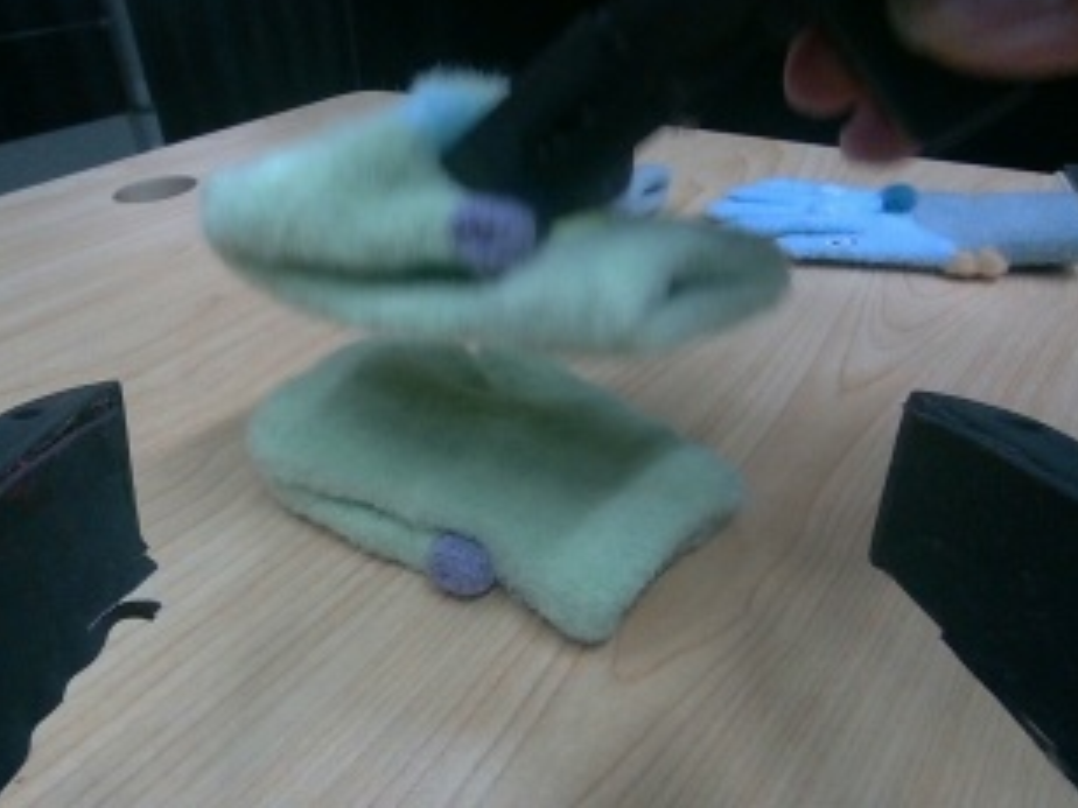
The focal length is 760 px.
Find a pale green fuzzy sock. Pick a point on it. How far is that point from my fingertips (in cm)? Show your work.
Where the fingertips would meet: pixel (498, 439), depth ≈ 11.4 cm
Pale green fuzzy sock: pixel (425, 442), depth ≈ 18.8 cm
Ahead = object depth - fingertip depth = 18.8 - 11.4 = 7.4 cm
Right of the fingertips ≈ -1.2 cm
Down from the fingertips ≈ 0.6 cm
Distance = √(ahead² + right² + down²) = √(7.4² + (-1.2)² + 0.6²) = 7.5 cm
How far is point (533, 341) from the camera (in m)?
0.14
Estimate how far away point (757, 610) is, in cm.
16.3
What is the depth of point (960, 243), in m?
0.28
